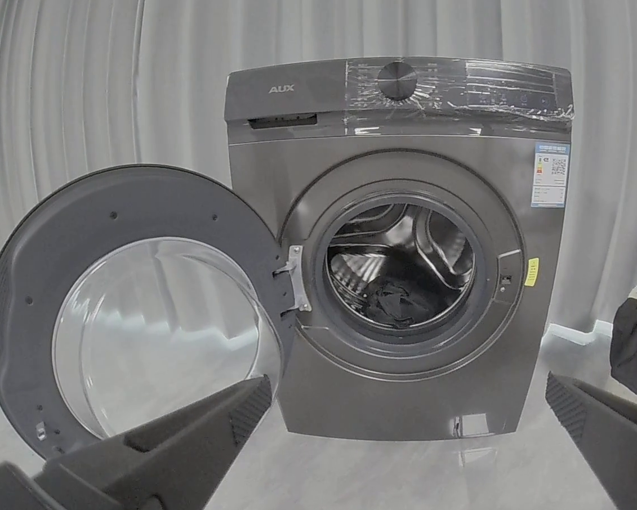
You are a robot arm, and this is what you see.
Find the real distance, not the image one, between point x=497, y=160 and point x=421, y=69.
1) 31 inches 2) 7 inches 3) 12 inches 4) 19 inches
2
So how far away from us is point x=497, y=160 in this picture?
1) 7 inches 2) 15 inches
2
is point x=421, y=69 further away than 6 inches from cam
1) Yes 2) No
1
How far is point x=146, y=215 from me, looking through this camera?
1) 27 inches 2) 116 inches 3) 13 inches 4) 56 inches
3
camera to point x=620, y=276 distance pls
1) 16 inches 2) 27 inches
2
In terms of distance to the camera, which is greater: point x=191, y=136 or point x=210, y=187?
1) point x=210, y=187 2) point x=191, y=136
2
In this picture, how far from the camera is point x=559, y=86?
1) 12 inches 2) 5 inches 3) 19 inches 4) 8 inches
1
Please determine how far apart point x=191, y=136 and point x=620, y=276 are.
1) 34 inches 2) 64 inches 3) 226 inches 4) 120 inches
2
